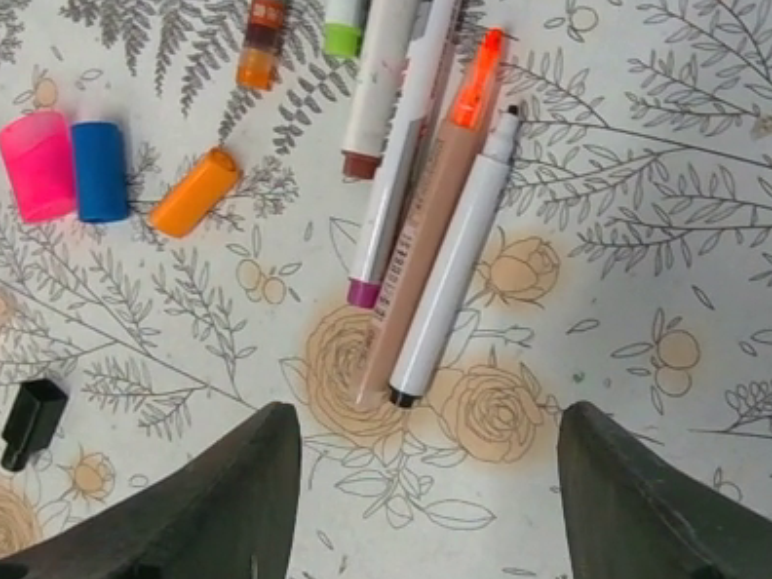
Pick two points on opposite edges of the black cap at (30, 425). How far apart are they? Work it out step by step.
Real span ≈ 3.6 cm
Opposite edges: (13, 471), (49, 380)
Span in the image = √((49 - 13)² + (471 - 380)²) = 98 px
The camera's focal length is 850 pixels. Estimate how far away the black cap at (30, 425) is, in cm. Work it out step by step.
Depth = focal length · real span / span in the image = 850 · 3.6 / 98 = 31.2 cm
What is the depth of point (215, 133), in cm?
26.0
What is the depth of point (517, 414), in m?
0.225
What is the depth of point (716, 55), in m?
0.198
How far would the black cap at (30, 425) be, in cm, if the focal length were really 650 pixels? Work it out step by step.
Depth = focal length · real span / span in the image = 650 · 3.6 / 98 = 23.9 cm
